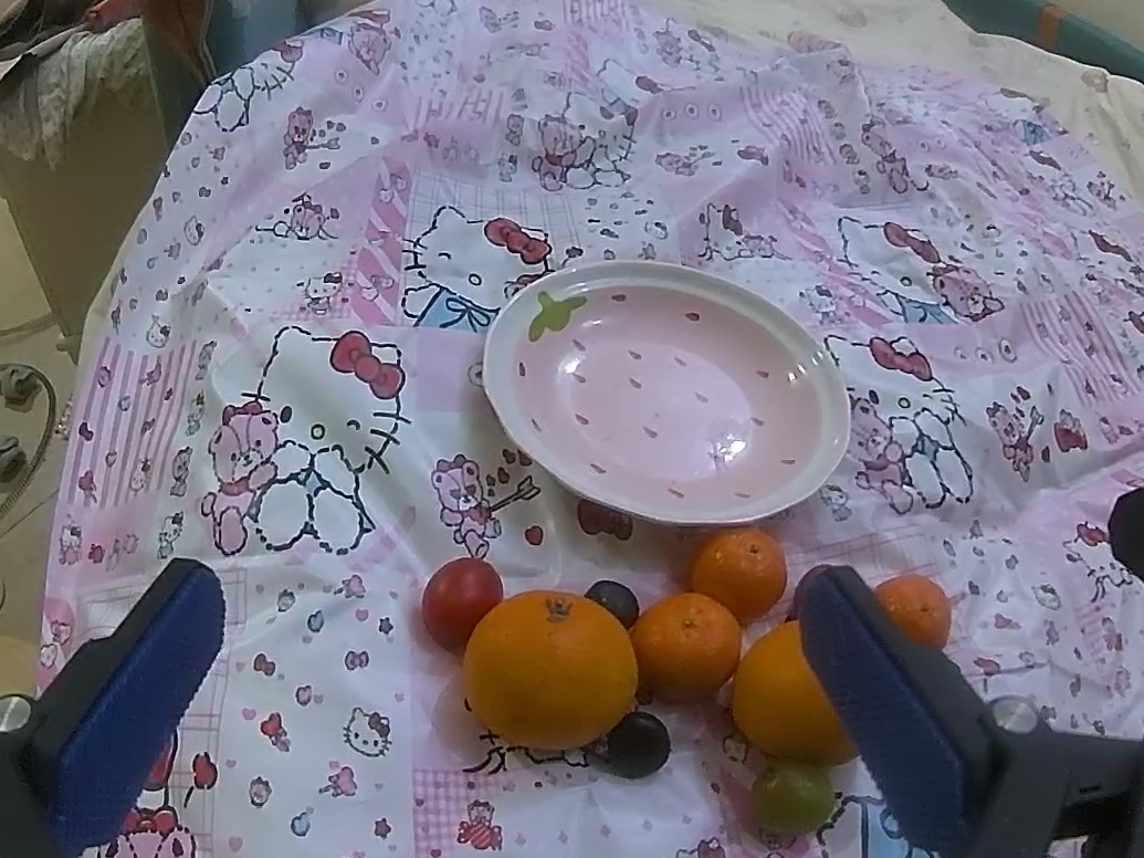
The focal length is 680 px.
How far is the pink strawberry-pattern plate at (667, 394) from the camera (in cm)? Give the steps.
True span ≈ 19.8 cm
Edges: (489, 325), (839, 460)
Span in the image = sqrt((839 - 489)^2 + (460 - 325)^2) = 375 px
Distance = focal length * true span / span in the image = 680 * 19.8 / 375 = 35.9 cm
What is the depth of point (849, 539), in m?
0.30
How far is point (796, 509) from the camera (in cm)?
31.3
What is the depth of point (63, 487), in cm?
30.9
